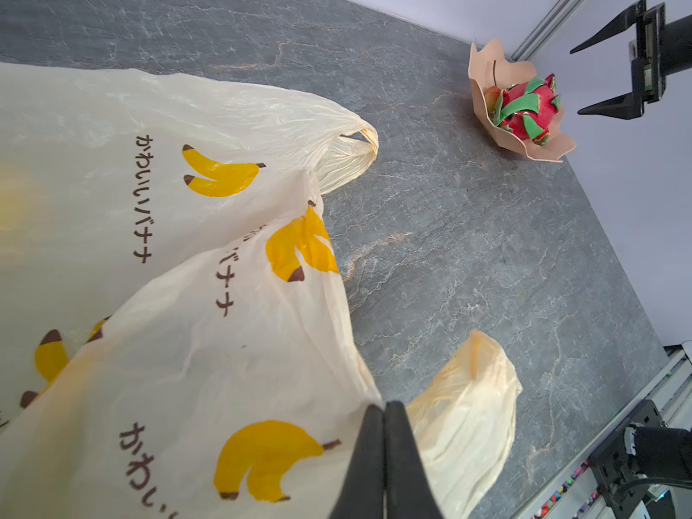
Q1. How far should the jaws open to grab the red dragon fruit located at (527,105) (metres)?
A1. 0.09

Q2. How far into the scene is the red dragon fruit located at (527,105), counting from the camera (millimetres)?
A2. 464

